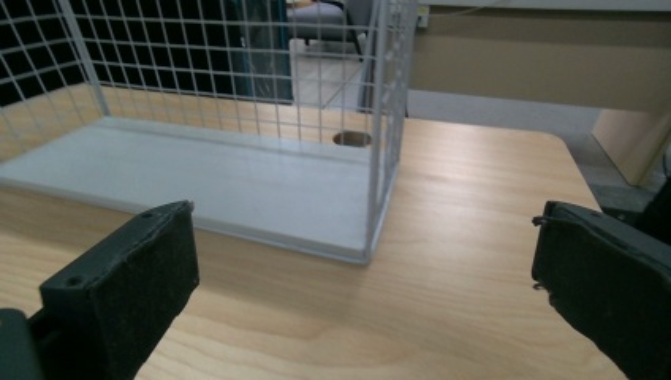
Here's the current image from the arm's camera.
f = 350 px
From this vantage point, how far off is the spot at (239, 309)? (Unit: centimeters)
Approximately 23 centimetres.

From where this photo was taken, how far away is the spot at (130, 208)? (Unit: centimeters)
Approximately 31 centimetres.

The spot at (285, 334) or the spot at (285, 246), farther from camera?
The spot at (285, 246).

